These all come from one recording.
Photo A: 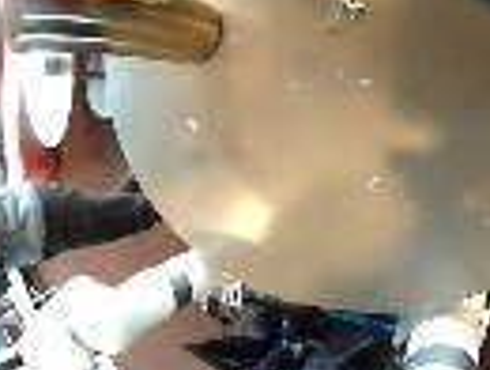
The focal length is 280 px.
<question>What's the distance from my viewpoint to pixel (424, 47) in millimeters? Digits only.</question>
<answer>269</answer>
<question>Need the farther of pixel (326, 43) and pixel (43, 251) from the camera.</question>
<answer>pixel (43, 251)</answer>
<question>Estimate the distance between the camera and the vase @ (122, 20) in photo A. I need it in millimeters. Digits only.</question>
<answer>303</answer>
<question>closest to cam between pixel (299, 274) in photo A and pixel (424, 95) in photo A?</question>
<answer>pixel (424, 95) in photo A</answer>
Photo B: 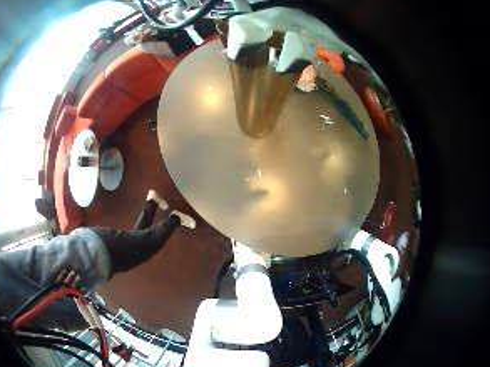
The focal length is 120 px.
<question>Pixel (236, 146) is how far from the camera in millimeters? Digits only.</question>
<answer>354</answer>
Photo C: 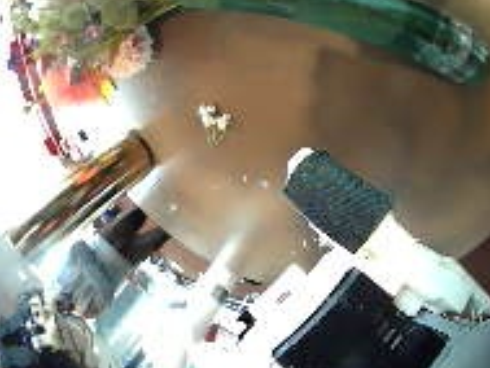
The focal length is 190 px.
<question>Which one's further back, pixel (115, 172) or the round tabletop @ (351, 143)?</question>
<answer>pixel (115, 172)</answer>
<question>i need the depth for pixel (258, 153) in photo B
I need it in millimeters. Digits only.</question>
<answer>357</answer>
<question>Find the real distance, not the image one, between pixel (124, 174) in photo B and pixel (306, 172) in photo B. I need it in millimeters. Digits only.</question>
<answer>1739</answer>
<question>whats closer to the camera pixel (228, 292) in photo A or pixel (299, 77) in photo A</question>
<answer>pixel (299, 77) in photo A</answer>
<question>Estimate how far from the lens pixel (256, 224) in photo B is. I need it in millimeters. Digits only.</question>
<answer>357</answer>
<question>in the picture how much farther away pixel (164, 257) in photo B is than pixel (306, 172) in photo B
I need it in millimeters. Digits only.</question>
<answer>715</answer>
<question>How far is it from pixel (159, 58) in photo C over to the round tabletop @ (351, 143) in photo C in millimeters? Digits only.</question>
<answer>231</answer>
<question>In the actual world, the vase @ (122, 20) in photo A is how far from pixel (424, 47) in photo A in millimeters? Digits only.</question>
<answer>331</answer>
